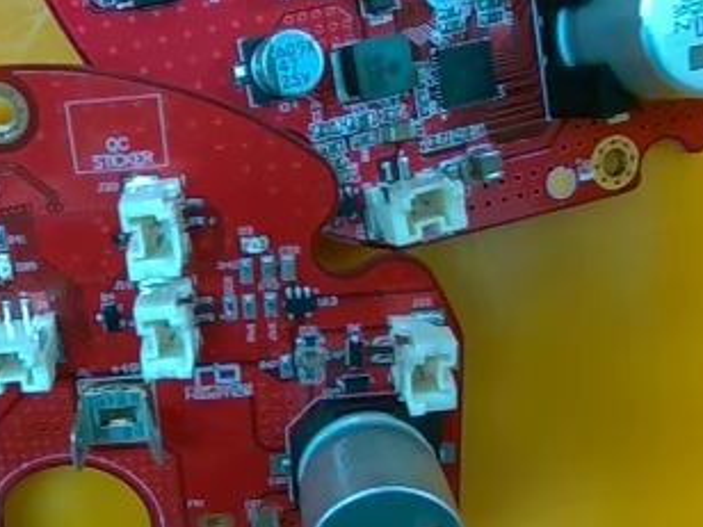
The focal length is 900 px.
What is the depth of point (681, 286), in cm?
11.2
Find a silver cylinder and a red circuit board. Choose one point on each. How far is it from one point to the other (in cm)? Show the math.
Silver cylinder: at (377, 516), depth: about 9.0 cm
Red circuit board: at (252, 206), depth: about 9.5 cm
Difference in the image plane: about 3.4 cm
Depth difference = 9.5 - 9.0 = 0.5 cm
Distance = sqrt(difference in the image plane^2 + depth difference^2) = sqrt(3.4^2 + 0.5^2) = 3.4 cm
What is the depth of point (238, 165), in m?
0.09
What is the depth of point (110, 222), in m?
0.10
